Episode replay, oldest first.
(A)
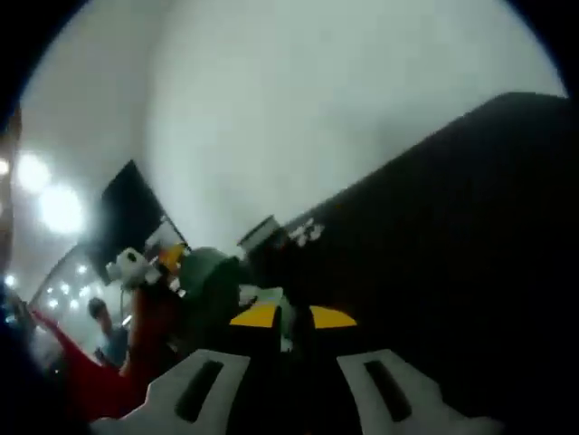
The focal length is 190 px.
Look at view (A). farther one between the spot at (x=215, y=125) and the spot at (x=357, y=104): spot at (x=215, y=125)
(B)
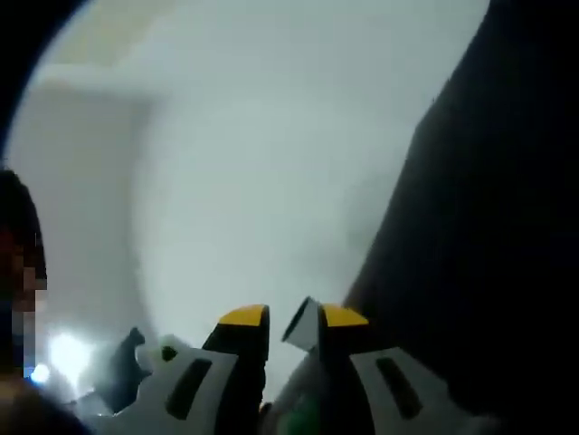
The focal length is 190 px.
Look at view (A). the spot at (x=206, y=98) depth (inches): 28.3
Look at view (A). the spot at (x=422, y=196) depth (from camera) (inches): 7.9
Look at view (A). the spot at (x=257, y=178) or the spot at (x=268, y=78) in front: spot at (x=268, y=78)
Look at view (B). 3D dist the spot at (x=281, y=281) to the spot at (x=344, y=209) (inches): 13.6
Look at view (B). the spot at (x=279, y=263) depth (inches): 26.4
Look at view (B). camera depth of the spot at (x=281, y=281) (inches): 26.9
